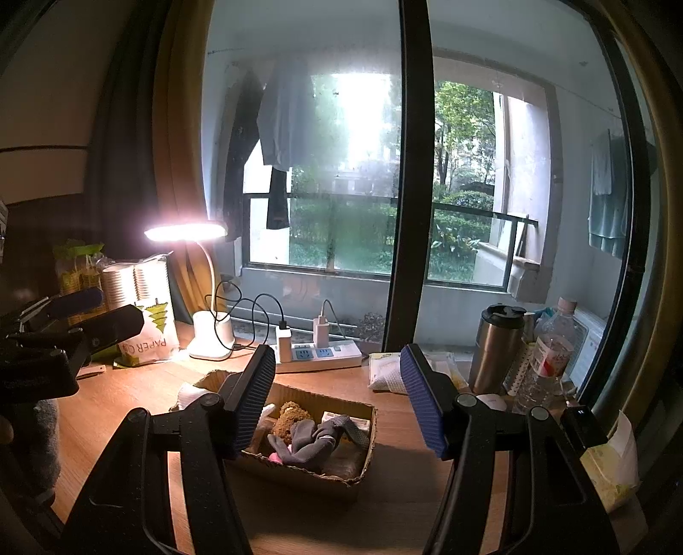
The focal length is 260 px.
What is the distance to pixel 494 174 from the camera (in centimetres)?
58.9

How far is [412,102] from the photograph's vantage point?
47.8cm

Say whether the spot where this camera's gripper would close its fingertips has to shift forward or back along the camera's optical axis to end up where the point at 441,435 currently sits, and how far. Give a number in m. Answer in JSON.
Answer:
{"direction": "back", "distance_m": 0.058}

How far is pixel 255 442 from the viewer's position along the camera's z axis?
0.930 feet

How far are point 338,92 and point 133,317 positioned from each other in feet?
2.16

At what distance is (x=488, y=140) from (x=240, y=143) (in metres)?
0.67

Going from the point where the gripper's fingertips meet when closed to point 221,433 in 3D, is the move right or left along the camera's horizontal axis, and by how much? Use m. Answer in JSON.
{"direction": "left", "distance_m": 0.038}

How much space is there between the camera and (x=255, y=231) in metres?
0.67

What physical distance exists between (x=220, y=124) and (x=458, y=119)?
0.64 meters

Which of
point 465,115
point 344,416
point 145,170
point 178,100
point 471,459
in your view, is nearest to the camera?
point 471,459

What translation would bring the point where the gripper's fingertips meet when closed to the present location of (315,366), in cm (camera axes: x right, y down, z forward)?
(-4.6, 13.9, 37.8)

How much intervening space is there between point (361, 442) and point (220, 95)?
820mm

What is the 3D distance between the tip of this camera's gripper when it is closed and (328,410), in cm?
25.9

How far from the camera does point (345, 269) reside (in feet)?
2.20

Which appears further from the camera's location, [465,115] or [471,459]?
[465,115]

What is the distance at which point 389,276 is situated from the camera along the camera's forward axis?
2.162 feet

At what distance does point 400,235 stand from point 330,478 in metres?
0.50

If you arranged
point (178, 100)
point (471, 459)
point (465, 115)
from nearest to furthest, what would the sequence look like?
point (471, 459), point (178, 100), point (465, 115)

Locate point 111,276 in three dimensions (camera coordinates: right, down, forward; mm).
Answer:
(-427, -6, 360)

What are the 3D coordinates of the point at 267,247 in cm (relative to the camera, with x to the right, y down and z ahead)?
(-18.7, -8.4, 68.2)

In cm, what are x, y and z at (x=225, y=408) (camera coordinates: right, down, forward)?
(-3.7, 4.3, 7.4)

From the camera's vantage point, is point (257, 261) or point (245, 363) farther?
point (257, 261)

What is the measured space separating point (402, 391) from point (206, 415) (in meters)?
0.43

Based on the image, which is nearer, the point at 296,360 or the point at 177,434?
the point at 177,434

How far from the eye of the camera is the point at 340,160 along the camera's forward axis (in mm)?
593

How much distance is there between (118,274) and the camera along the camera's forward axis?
0.37 metres

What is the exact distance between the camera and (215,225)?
38.4 centimetres
